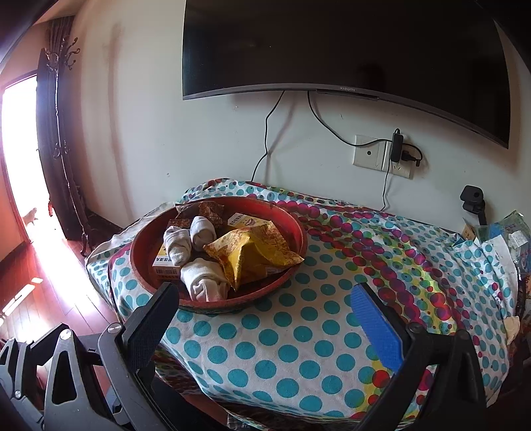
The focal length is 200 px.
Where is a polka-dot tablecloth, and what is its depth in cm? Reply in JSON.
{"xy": [282, 348], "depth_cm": 21.4}
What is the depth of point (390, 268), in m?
0.329
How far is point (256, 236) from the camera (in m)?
0.301
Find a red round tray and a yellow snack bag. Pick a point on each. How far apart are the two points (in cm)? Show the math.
Red round tray: at (295, 229), depth ≈ 39.5 cm
Yellow snack bag: at (252, 252), depth ≈ 28.3 cm
Difference across the image ≈ 8.3 cm
Depth difference = 39.5 − 28.3 = 11.2 cm
Total distance = √(difference across the image² + depth difference²) = √(8.3² + 11.2²) = 13.9 cm
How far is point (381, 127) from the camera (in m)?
0.426
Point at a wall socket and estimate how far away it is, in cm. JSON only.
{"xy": [382, 156], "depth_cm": 45.5}
